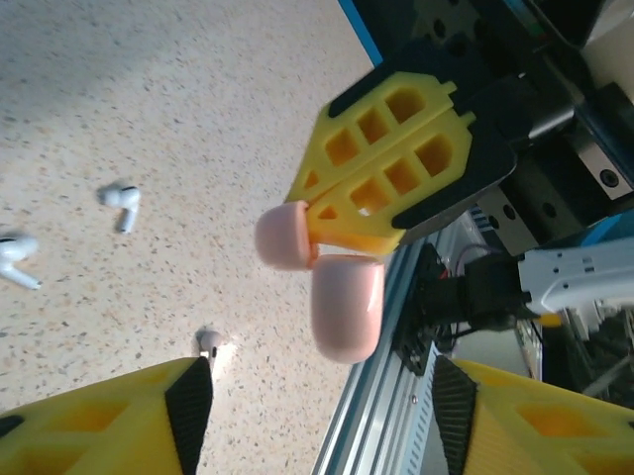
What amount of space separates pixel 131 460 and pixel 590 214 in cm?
13.9

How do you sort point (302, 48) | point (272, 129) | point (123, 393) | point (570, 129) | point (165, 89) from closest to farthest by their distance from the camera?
point (123, 393), point (570, 129), point (165, 89), point (272, 129), point (302, 48)

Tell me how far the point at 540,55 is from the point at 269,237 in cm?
9.4

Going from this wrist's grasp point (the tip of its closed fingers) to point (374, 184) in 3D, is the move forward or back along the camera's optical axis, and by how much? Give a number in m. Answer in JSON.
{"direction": "forward", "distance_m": 0.029}

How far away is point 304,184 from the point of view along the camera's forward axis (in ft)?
0.423

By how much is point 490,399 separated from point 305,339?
303 mm

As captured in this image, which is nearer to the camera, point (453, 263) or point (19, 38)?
point (19, 38)

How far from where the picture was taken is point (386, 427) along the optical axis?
422mm

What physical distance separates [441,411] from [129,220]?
235 millimetres

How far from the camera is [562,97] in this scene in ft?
0.350

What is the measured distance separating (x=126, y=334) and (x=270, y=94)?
0.275m

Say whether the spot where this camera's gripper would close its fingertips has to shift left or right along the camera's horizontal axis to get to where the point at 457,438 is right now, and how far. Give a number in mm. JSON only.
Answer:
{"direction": "right", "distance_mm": 28}

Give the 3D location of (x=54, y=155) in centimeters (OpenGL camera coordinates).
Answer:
(-16.3, 5.1, -23.8)

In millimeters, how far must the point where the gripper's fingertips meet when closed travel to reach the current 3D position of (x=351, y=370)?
327

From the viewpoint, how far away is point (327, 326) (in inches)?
4.11

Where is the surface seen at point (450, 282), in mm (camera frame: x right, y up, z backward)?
(174, -59, -502)

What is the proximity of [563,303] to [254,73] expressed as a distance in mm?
403

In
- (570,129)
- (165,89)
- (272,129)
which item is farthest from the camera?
(272,129)

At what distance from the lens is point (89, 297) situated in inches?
9.25

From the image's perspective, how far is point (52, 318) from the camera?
0.716 feet

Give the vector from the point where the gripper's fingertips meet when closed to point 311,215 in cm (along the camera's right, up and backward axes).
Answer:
(-0.3, 4.1, -3.4)

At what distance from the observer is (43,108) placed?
238 millimetres

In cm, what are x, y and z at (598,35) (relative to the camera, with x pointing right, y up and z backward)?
(6.2, 4.5, -8.5)

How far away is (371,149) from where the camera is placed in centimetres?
12.1

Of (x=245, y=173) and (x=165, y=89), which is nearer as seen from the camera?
(x=165, y=89)

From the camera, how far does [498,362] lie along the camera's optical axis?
72.4 cm

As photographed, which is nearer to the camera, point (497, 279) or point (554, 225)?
point (554, 225)
